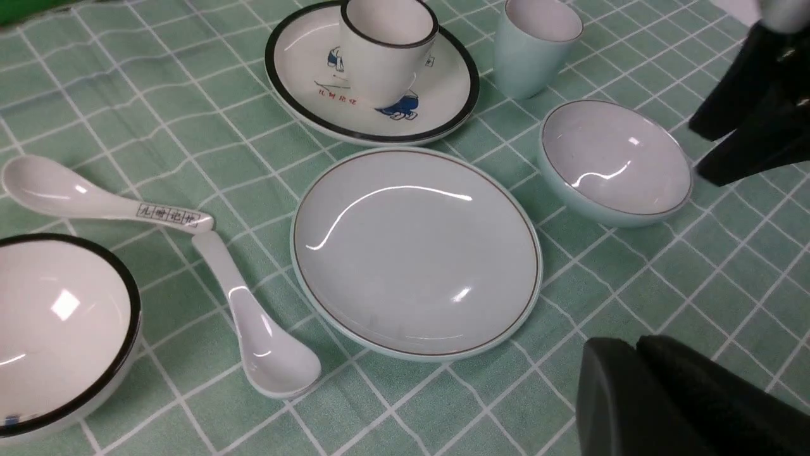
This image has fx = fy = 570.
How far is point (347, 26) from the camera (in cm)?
43.5
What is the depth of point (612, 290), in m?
0.44
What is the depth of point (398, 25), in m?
0.47
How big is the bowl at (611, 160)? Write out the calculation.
True span ≈ 12.7 cm
Edge pixels: (540, 134), (688, 197)
Span in pixels = √((688 − 540)² + (197 − 134)²) = 161 px
